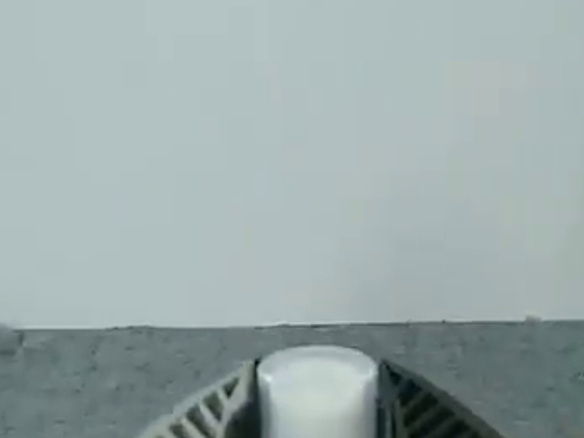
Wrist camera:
<question>Say the depth of point (471, 362). In centimeters, please. No need to be exact.</question>
<answer>approximately 57 cm</answer>
<question>how about point (167, 126), is it farther than 70 cm from the camera</question>
<answer>no</answer>
<question>Please report the distance between the lens and point (393, 63). In centimeters, please. No need to be exact.</question>
<answer>approximately 50 cm</answer>
<question>how far away is point (72, 121) from the camera in this shot
In centimeters, please. No need to be exact.</question>
<answer>approximately 52 cm</answer>
<question>Camera-to-point (258, 7) range, in centimeters? No need to be exact.</question>
<answer>approximately 48 cm</answer>
<question>How far off is point (374, 104) from whoever took this picture, in centimeters? No need to be exact.</question>
<answer>approximately 51 cm</answer>
<question>What depth does the camera see point (520, 140) at, in centimeters? No need to be exact.</question>
<answer>approximately 53 cm</answer>
<question>Straight-line distance, point (258, 7) to point (167, 126), in centimeters? No need to be exact.</question>
<answer>approximately 10 cm</answer>
